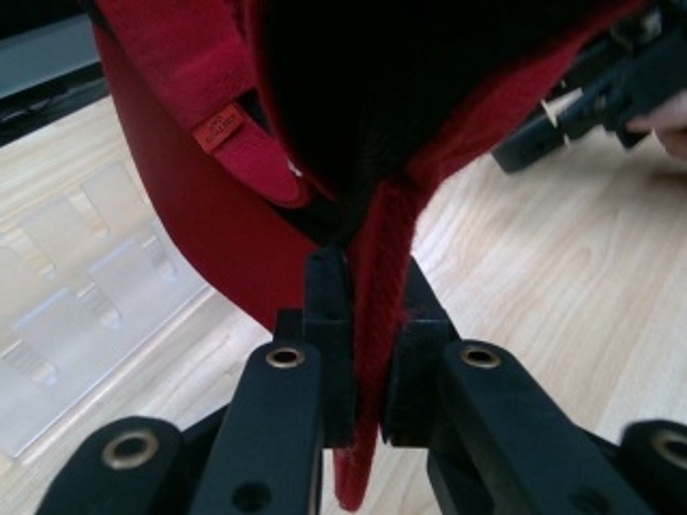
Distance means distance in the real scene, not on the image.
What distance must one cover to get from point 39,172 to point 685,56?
0.467m

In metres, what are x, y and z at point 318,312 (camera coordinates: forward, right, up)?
(0.082, -0.005, -0.010)

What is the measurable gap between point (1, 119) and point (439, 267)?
2.044 m

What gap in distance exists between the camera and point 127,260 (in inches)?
8.78

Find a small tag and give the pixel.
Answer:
(220, 131)

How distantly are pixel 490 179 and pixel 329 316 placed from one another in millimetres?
305

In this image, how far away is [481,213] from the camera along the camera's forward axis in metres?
0.330

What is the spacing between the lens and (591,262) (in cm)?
29.6

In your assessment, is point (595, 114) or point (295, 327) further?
point (595, 114)

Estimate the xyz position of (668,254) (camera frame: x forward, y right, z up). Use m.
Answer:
(0.299, 0.200, 0.002)

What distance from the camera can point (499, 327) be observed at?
26.3 cm

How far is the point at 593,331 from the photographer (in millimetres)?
261

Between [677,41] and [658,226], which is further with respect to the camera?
[658,226]

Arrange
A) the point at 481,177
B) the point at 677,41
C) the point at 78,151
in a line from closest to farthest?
the point at 677,41
the point at 481,177
the point at 78,151

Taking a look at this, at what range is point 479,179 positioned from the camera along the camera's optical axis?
1.170 feet

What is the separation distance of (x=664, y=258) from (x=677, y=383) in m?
0.090

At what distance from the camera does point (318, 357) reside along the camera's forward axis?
0.070m

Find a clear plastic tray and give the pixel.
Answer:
(35, 312)

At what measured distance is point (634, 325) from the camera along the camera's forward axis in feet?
0.863
